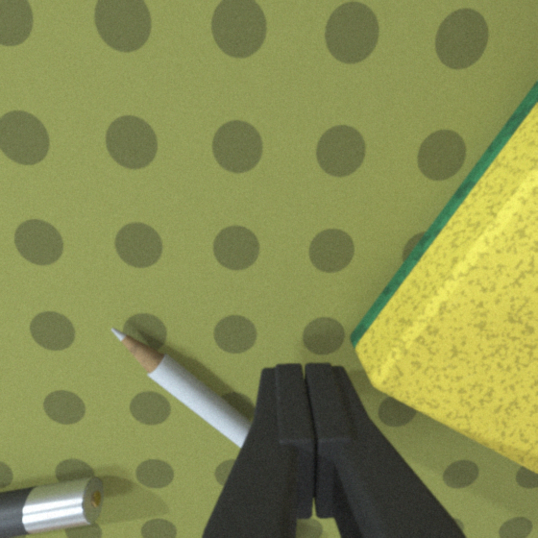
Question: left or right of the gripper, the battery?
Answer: left

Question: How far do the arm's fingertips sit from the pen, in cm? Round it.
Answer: 4 cm

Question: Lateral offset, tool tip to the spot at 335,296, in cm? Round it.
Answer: right by 1 cm

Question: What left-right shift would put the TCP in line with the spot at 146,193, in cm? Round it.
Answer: left by 4 cm

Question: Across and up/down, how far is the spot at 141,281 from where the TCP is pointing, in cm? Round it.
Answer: left by 5 cm, up by 3 cm

